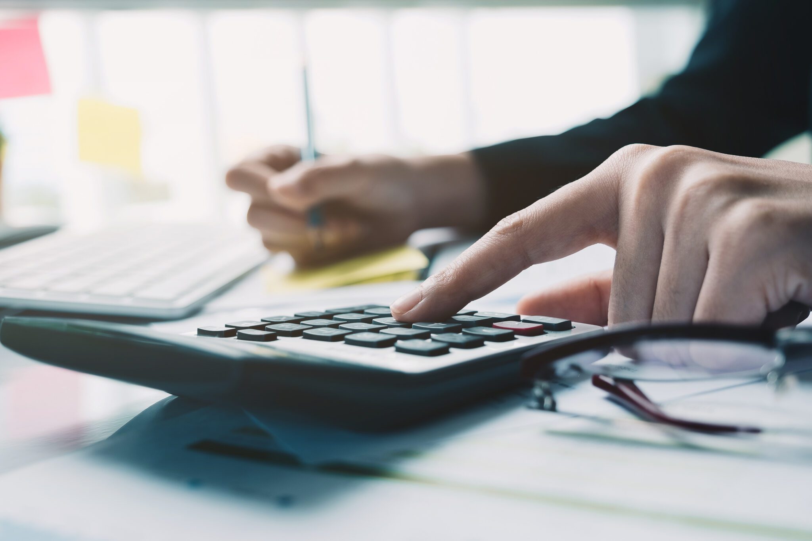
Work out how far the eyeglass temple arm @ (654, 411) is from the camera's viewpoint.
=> It's 23.1 centimeters away.
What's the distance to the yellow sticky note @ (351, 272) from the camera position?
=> The camera is 49.7 centimeters from the yellow sticky note @ (351, 272).
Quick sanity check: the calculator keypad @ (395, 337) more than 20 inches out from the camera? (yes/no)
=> no
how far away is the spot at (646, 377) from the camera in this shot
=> 24.2 centimeters, roughly.
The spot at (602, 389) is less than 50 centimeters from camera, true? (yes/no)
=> yes
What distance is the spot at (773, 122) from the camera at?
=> It's 61.0 centimeters away.
